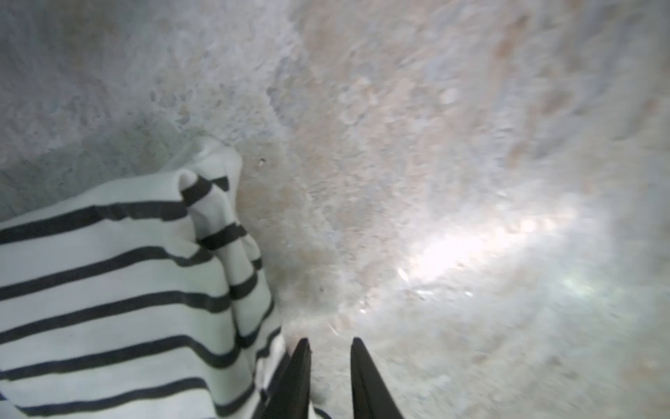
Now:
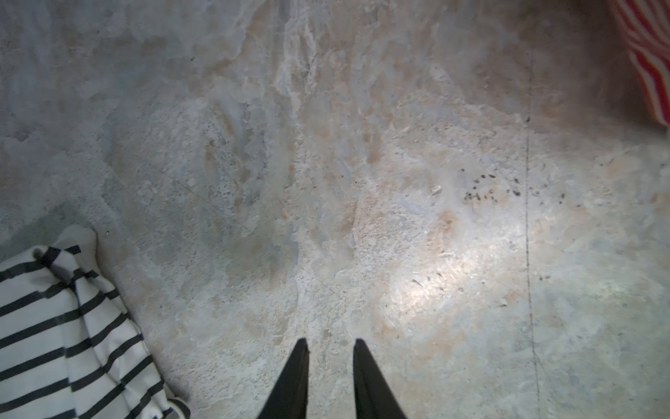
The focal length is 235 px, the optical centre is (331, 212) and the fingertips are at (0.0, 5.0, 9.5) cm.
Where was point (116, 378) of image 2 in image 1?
[261, 384]
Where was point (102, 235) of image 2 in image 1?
[252, 165]
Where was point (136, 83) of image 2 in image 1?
out of view
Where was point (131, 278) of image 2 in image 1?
[284, 242]
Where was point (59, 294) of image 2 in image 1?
[211, 263]
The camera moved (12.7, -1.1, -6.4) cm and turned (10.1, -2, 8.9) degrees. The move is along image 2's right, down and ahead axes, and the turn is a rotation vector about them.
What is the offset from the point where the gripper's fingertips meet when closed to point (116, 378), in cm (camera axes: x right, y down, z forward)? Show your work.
In image 1: (261, 384)
Lens distortion: small
With the camera's turn undone = (261, 384) rotated by (-10.1, 2, -8.9) degrees = (294, 466)
Disparity in x = 294 - 116 = 178 px
Pixels from centre = 294 - 331 = -37 px
Depth = (focal length * move right - pixels from centre * move ahead) / disparity = (235 * 12.7 - (-37) * (-6.4)) / 178 = (2984.5 - 236.8) / 178 = 2747.7 / 178 = 15.4 cm
Right of the camera ≈ -14.2 cm
Down from the camera ≈ 10.2 cm
From the fingertips = (right, down, depth) - fingertips = (-14.2, 10.2, 15.4) - (0.0, 5.0, 9.5) = (-14.2, 5.2, 5.9) cm
Between the fingers? no
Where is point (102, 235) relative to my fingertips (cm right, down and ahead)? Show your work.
In image 1: (252, 165)
Lens distortion: small
With the camera's turn undone = (252, 165) rotated by (-10.1, 2, -8.9) degrees = (259, 219)
Disparity in x = 259 - 102 = 157 px
Pixels from centre = 259 - 331 = -72 px
Depth = (focal length * move right - pixels from centre * move ahead) / disparity = (235 * 12.7 - (-72) * (-6.4)) / 157 = (2984.5 - 460.8) / 157 = 2523.7 / 157 = 16.1 cm
Right of the camera ≈ -15.7 cm
Down from the camera ≈ 1.4 cm
From the fingertips = (right, down, depth) - fingertips = (-15.7, 1.4, 16.1) - (0.0, 5.0, 9.5) = (-15.7, -3.6, 6.6) cm
Between the fingers? no
